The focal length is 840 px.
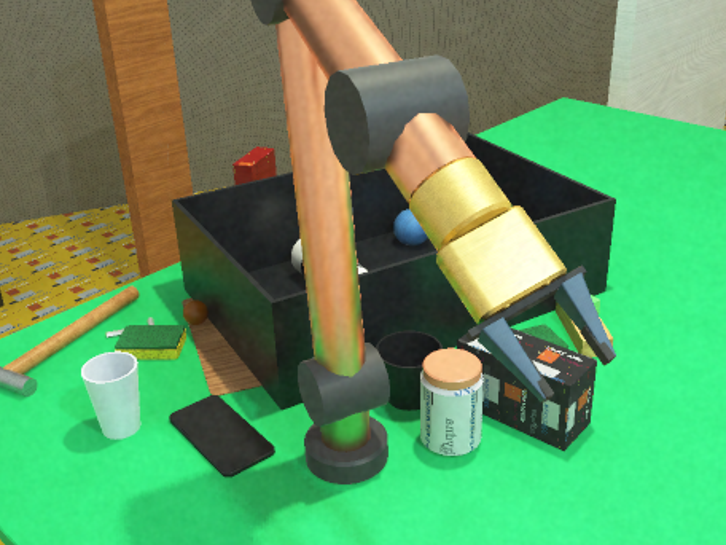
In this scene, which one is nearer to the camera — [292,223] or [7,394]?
[7,394]

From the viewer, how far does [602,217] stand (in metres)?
1.330

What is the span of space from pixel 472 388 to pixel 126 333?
0.571m

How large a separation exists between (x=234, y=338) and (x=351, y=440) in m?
0.324

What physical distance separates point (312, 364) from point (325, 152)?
0.844 ft

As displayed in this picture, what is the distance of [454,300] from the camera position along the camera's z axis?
1238 mm

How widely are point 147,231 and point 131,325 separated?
162.0cm

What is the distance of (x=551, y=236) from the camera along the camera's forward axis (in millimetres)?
1288

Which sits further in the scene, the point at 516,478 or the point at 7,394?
the point at 7,394

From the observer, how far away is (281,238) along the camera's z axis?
1.511 metres

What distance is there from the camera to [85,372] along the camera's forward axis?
1.089 meters

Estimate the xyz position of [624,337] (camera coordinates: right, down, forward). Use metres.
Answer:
(0.402, 0.099, 1.287)

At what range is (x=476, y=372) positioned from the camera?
1.018 meters

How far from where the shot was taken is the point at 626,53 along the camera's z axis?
2.340 m

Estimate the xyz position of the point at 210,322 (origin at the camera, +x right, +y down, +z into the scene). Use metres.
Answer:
(-0.246, 0.081, 1.361)

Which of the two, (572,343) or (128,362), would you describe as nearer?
(128,362)

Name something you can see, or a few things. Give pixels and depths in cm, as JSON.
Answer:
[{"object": "box", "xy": [523, 407], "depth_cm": 107.8}, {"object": "ball", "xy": [408, 230], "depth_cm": 153.6}, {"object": "hammer", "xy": [48, 348], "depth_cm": 127.6}, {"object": "jar", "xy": [451, 402], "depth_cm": 101.4}]

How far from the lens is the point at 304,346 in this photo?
3.708ft
